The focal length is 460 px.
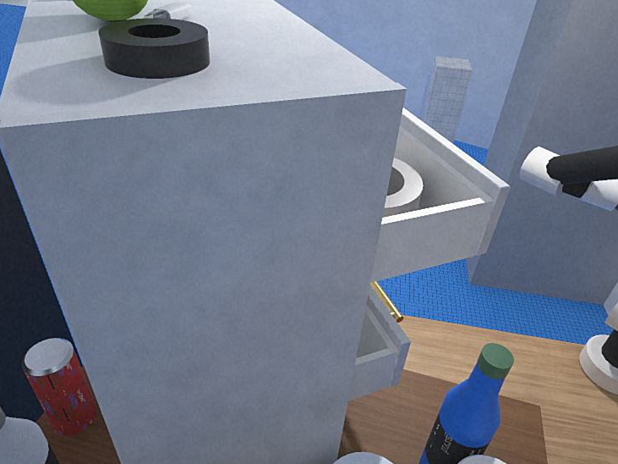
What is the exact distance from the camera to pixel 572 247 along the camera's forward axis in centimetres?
167.1

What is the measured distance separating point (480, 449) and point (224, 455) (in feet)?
0.888

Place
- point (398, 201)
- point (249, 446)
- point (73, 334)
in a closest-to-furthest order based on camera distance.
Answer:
1. point (73, 334)
2. point (398, 201)
3. point (249, 446)

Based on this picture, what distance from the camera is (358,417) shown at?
2.087 feet

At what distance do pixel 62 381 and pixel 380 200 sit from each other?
1.422ft

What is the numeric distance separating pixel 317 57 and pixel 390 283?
157.6 centimetres

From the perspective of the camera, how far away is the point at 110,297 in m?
0.296

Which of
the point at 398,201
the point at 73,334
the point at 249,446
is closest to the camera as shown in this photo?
the point at 73,334

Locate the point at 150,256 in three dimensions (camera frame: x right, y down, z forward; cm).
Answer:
(-9.9, 1.6, 29.0)

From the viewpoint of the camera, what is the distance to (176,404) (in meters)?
0.387

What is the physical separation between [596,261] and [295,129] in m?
1.780

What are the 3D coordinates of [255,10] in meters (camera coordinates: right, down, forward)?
(-0.050, -0.210, 0.434)

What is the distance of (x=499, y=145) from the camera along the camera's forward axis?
5.653 ft

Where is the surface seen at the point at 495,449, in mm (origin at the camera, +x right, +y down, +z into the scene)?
(248, 287, 611)

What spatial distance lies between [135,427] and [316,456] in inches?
9.72

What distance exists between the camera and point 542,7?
146.1 centimetres

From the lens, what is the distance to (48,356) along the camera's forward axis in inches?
20.87

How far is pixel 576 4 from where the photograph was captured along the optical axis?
1.222m

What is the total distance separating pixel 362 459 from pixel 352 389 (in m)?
0.091

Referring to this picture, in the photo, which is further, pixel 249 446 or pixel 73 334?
pixel 249 446

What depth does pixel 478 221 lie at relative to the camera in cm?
43.0

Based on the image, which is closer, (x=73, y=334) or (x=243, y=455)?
(x=73, y=334)
